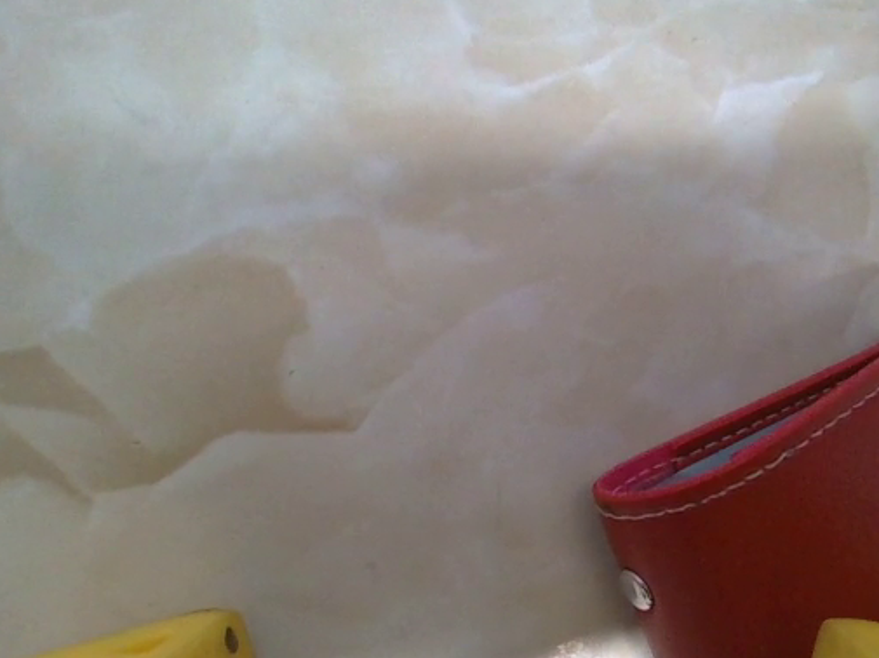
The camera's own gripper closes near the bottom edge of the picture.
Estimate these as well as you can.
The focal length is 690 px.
Q1. Report the horizontal and vertical correction that brings the gripper in line with the wallet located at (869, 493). (Unit: m)
A1. right 0.052; up 0.012

Q2. If we only count the gripper's forward direction, how far is the wallet from the fingertips in m? Number only.
A2. 0.020

